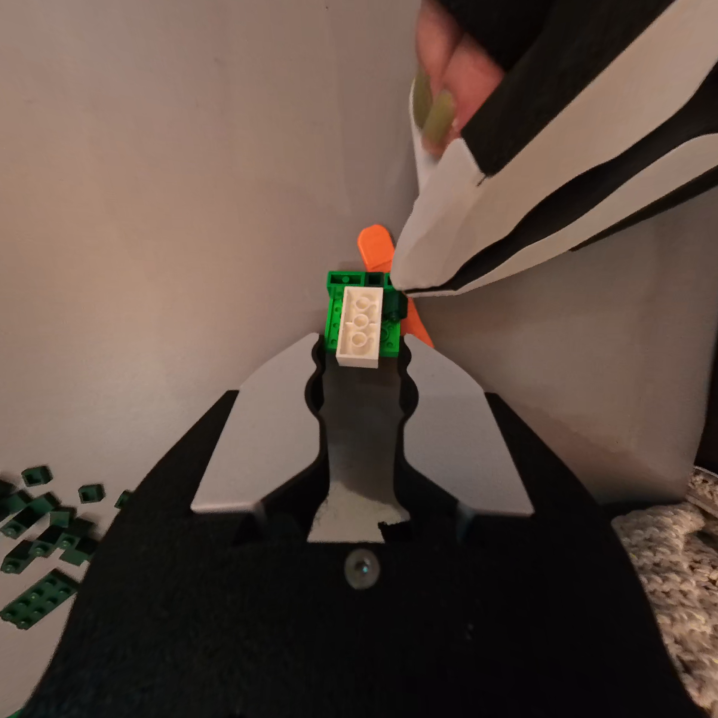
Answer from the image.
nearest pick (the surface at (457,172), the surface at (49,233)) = surface at (457,172)
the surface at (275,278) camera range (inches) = 5.4
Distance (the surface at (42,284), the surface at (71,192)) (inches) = 1.5
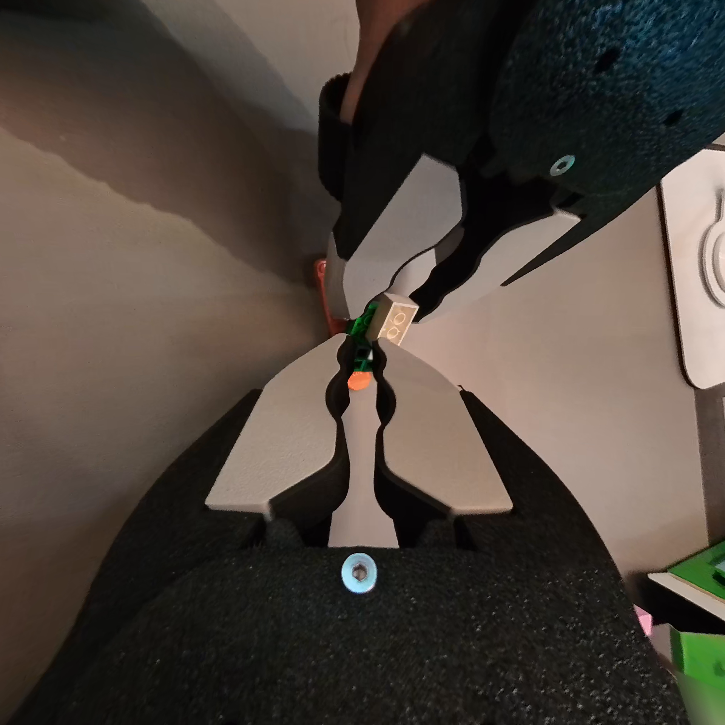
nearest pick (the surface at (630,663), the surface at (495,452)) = surface at (630,663)
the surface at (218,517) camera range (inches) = 2.4
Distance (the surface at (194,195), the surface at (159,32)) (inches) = 3.0
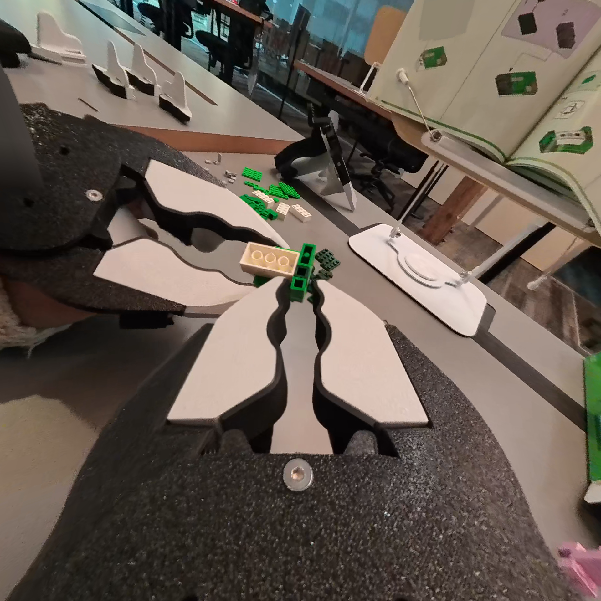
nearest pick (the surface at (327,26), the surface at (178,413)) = surface at (178,413)
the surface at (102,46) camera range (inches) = 21.8
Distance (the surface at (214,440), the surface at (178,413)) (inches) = 0.5
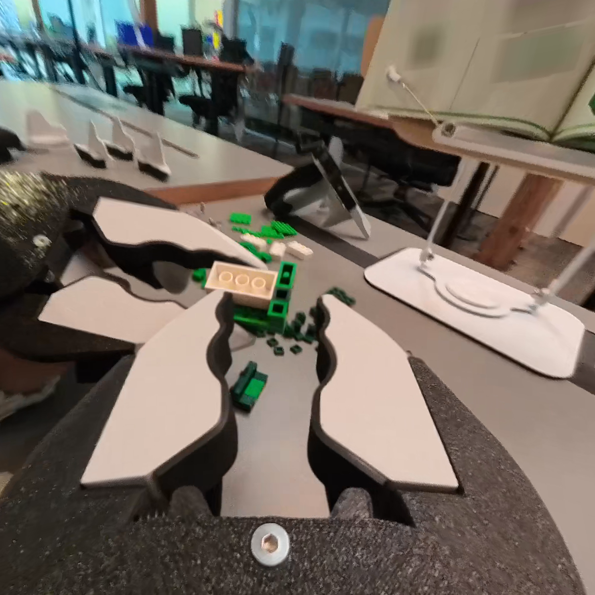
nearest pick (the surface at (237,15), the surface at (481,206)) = surface at (481,206)
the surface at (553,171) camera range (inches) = 12.3
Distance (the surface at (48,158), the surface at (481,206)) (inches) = 147.7
